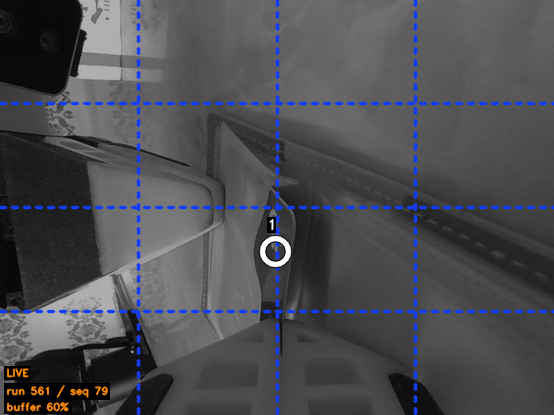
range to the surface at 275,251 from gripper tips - 24 mm
